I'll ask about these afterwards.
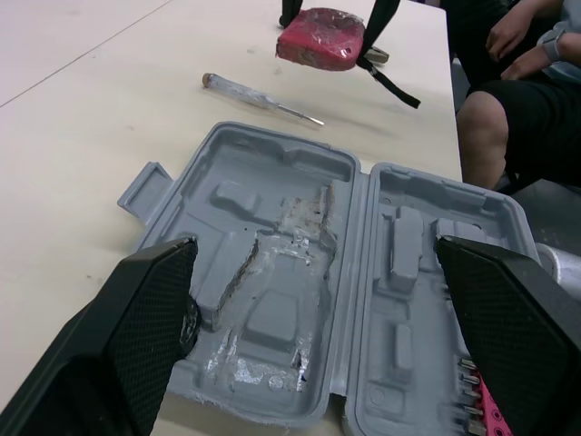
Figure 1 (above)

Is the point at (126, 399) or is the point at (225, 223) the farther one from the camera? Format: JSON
{"value": "point at (225, 223)"}
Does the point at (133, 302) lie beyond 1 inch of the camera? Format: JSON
{"value": true}
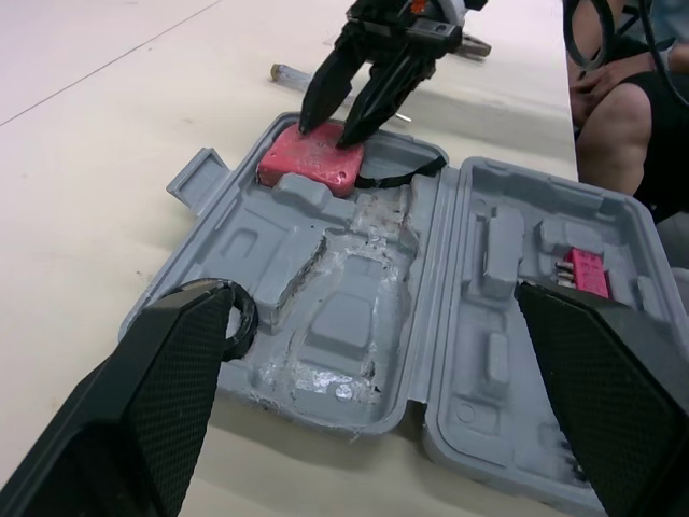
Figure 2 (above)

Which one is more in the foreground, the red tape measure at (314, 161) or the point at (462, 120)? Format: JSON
{"value": "red tape measure at (314, 161)"}
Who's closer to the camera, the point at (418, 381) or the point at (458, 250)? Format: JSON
{"value": "point at (418, 381)"}
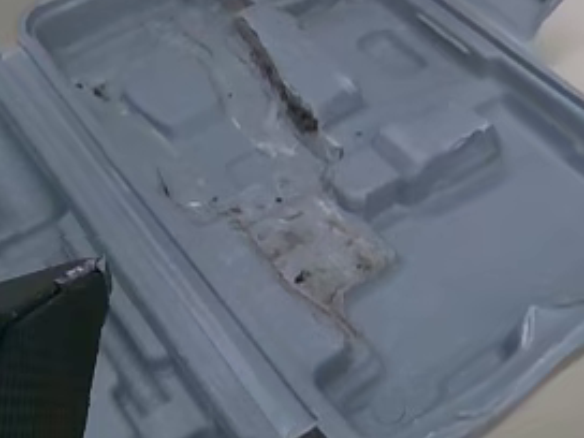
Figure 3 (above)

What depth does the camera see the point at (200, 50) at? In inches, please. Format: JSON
{"value_in": 11.2}
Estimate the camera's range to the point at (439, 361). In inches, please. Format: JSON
{"value_in": 7.9}
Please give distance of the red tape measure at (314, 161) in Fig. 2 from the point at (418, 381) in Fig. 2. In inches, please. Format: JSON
{"value_in": 5.8}
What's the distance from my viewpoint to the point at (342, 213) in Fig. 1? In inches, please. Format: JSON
{"value_in": 9.7}
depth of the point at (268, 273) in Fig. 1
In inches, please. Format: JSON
{"value_in": 8.4}
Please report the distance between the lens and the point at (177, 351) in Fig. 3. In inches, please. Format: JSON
{"value_in": 7.8}
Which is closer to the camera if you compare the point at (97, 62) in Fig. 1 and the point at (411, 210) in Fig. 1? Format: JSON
{"value": "point at (411, 210) in Fig. 1"}
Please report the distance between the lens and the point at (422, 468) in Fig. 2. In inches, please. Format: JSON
{"value_in": 6.4}
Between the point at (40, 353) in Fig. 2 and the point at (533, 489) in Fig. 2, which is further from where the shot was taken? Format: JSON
{"value": "point at (40, 353) in Fig. 2"}
